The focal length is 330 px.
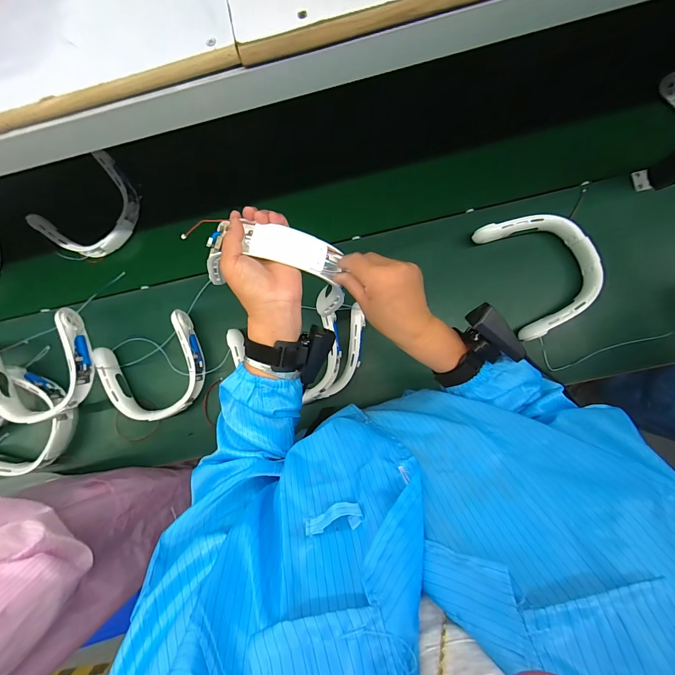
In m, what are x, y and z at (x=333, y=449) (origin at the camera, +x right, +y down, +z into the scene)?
(-0.004, 0.109, 0.322)

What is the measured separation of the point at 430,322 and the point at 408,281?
61mm

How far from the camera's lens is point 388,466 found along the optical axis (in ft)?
0.926

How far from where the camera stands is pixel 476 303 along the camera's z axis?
777 mm

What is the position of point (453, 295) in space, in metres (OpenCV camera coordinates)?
(0.277, -0.100, 0.792)

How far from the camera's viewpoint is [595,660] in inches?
5.89

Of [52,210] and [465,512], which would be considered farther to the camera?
[52,210]

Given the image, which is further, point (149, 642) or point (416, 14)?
point (416, 14)

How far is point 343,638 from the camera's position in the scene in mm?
168

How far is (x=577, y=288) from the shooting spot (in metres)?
0.749

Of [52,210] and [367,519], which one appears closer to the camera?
[367,519]

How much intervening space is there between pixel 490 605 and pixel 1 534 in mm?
530

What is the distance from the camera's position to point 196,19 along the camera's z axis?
0.281 meters

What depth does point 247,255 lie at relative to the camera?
14.35 inches

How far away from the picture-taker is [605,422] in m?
0.317

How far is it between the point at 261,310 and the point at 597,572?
0.325m

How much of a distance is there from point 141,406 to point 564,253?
3.305ft

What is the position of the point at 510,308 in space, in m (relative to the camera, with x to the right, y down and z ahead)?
(0.396, -0.067, 0.759)

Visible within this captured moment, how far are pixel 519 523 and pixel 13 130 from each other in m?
0.525

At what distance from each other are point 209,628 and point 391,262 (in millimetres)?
330

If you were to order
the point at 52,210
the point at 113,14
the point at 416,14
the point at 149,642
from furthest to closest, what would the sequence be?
the point at 52,210
the point at 113,14
the point at 416,14
the point at 149,642

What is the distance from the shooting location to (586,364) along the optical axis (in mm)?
1246

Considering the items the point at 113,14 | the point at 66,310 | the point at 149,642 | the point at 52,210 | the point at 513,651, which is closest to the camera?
the point at 513,651
